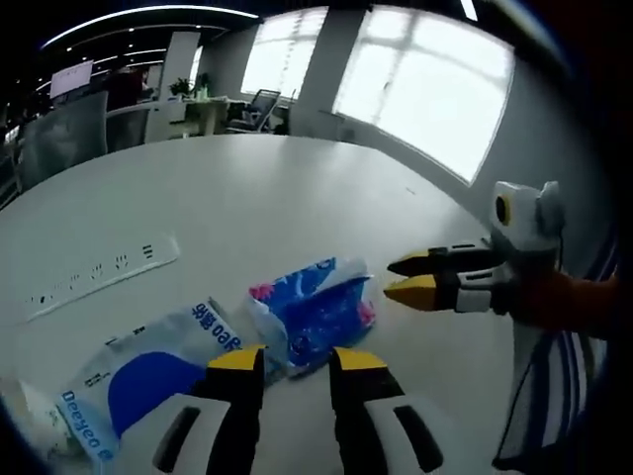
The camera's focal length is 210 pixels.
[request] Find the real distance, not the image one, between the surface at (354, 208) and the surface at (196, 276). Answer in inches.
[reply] ~13 in
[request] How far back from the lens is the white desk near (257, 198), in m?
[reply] ~0.37 m
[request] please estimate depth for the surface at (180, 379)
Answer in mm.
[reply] ~137 mm
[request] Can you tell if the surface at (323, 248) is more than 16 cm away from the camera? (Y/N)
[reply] Y
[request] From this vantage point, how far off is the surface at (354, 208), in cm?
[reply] ~43 cm
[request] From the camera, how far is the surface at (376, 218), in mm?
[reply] ~421 mm
